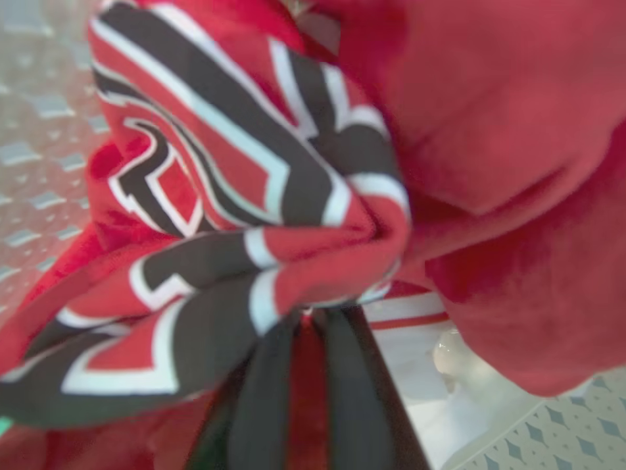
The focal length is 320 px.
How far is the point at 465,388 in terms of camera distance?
0.172m

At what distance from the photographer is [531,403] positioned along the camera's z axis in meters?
0.176

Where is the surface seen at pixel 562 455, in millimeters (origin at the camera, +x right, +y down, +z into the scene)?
(117, 103, 151)

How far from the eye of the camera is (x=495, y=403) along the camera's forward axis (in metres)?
0.178

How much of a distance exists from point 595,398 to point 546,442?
32 mm

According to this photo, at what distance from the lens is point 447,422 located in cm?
17.7

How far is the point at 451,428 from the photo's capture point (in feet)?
0.583

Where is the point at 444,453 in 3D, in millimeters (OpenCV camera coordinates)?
(72, 120, 179)

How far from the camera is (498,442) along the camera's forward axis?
0.573 ft

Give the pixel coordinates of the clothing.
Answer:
(535, 162)

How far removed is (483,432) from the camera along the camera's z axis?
18.0 centimetres

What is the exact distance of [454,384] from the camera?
170 millimetres
